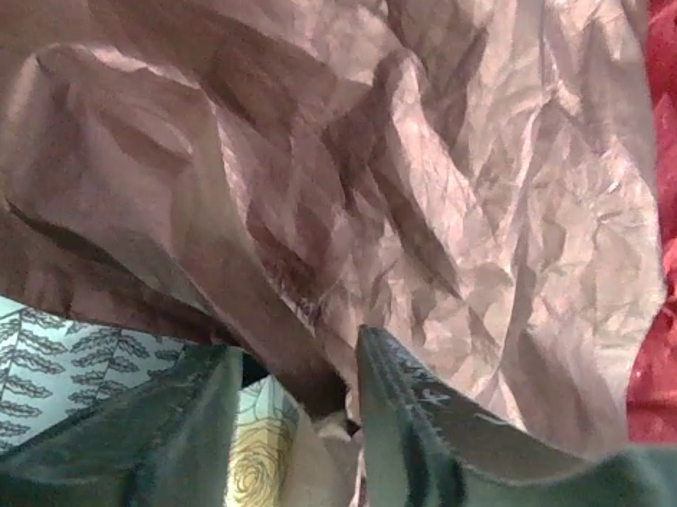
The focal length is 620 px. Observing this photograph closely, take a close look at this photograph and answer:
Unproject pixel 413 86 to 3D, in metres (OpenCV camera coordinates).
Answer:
(0.018, -0.040, 0.150)

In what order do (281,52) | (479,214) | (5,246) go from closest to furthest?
(5,246) → (281,52) → (479,214)

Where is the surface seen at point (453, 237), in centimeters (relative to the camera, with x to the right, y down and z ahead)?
(2.9, -0.4, 15.9)

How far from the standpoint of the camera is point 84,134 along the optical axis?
0.114 meters

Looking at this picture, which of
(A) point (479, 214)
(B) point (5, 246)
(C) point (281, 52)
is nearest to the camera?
(B) point (5, 246)

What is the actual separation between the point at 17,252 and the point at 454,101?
0.105 meters

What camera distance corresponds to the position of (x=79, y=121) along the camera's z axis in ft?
0.373

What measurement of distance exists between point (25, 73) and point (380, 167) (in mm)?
79

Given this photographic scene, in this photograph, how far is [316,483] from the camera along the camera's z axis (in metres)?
0.170

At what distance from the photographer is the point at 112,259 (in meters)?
0.118

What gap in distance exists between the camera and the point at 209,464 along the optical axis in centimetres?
10.4

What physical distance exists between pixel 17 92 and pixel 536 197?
128 mm

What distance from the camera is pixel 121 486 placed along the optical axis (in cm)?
5.7

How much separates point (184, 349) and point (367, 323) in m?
0.047

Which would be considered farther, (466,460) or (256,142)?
(256,142)

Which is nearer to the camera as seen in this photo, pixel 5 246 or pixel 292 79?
pixel 5 246

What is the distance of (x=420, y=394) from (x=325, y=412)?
5.2cm

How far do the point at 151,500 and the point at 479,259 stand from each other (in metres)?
0.115

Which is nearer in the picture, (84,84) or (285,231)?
(84,84)

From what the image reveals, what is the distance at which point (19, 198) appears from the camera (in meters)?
0.110

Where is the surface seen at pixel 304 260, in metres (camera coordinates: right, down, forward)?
(-0.008, 0.002, 0.147)

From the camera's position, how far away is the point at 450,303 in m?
0.164

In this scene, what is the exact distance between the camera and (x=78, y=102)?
0.114 metres
